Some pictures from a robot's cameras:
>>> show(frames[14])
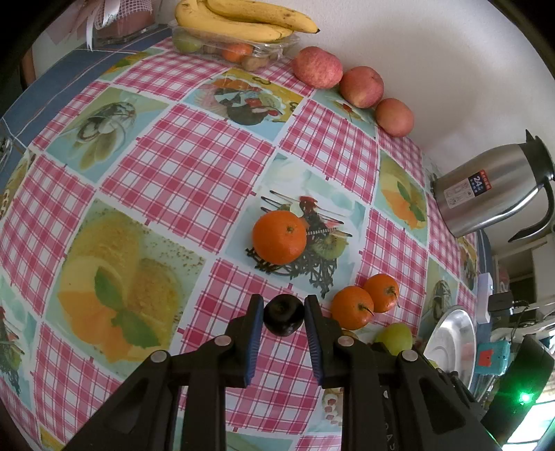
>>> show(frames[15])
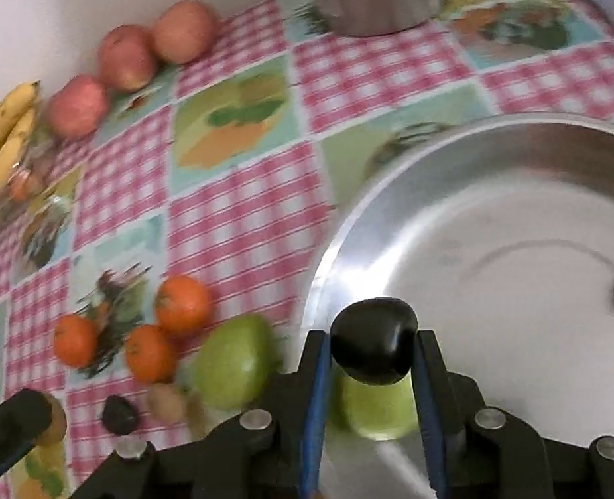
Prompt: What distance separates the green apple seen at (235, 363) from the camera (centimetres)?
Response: 19.3 cm

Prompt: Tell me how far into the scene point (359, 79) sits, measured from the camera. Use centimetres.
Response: 28.4 cm

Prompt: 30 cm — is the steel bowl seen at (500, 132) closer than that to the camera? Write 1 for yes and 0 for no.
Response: 1

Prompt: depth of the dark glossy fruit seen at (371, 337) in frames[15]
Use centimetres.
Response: 11.5 cm

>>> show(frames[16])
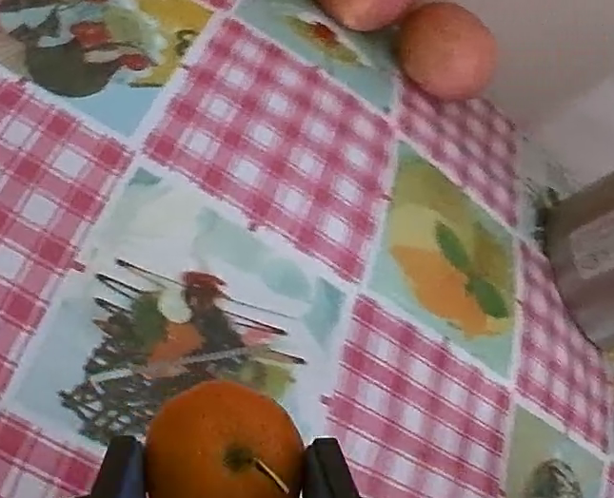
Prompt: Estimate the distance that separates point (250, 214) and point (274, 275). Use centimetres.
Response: 3.1 cm

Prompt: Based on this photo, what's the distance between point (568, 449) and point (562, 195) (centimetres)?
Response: 23.1 cm

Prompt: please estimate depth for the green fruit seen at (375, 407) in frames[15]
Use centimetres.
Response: 15.7 cm

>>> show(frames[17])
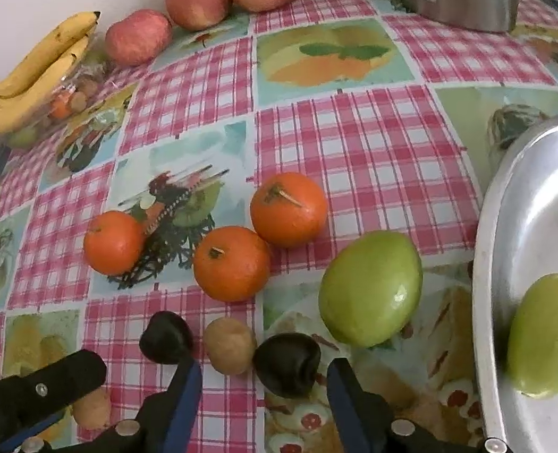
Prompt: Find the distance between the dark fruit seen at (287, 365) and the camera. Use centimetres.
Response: 12.0 cm

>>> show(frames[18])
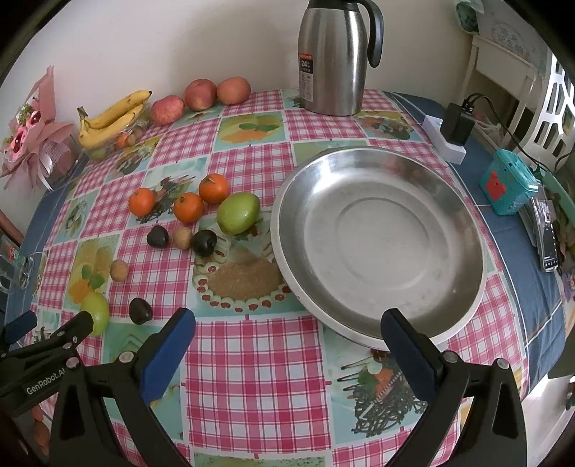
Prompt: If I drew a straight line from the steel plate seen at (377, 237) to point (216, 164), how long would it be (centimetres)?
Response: 24.1 cm

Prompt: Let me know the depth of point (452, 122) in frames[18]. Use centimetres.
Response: 23.6 cm

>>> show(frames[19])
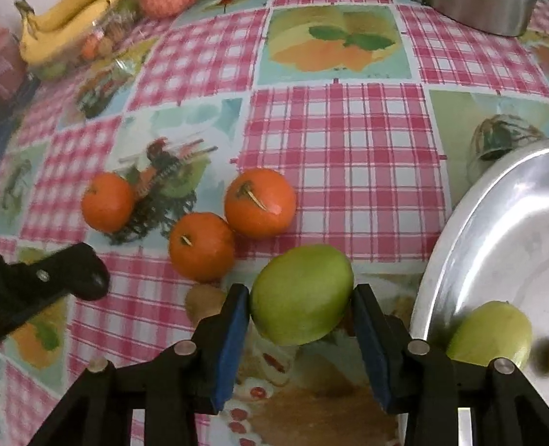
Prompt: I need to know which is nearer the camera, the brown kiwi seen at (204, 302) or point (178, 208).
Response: The brown kiwi seen at (204, 302)

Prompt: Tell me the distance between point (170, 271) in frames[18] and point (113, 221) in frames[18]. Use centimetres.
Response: 16.2 cm

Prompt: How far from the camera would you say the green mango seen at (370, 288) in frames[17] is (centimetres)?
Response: 11.3 cm

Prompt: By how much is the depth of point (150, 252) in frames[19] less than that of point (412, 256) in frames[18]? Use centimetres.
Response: 2.8 cm

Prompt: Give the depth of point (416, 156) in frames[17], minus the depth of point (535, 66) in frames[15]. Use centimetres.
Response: -5.9 cm

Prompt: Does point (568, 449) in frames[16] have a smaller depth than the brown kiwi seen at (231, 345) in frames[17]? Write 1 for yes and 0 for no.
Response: 0

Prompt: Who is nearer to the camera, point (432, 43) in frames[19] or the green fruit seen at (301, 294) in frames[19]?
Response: The green fruit seen at (301, 294) in frames[19]

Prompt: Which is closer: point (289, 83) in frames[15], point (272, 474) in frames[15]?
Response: Point (272, 474) in frames[15]

